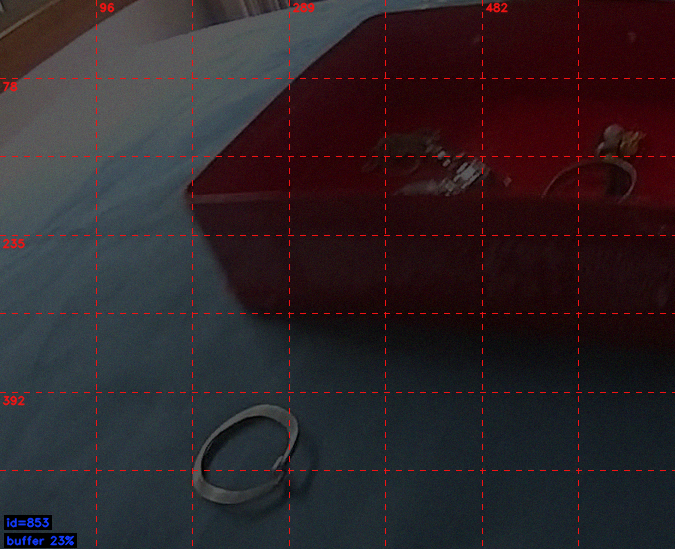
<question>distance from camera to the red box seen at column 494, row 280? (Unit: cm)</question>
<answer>24.1</answer>
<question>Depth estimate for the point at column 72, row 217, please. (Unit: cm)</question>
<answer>51.7</answer>
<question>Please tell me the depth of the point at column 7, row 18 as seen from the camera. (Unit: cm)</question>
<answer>155.1</answer>
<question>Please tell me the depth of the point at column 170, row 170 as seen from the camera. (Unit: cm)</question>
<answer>50.8</answer>
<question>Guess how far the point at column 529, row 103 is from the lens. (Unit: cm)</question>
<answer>41.0</answer>
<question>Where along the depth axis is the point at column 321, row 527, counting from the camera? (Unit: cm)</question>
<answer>21.6</answer>
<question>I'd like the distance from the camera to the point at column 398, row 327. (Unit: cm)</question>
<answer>28.1</answer>
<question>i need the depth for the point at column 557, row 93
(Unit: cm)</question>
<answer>40.8</answer>
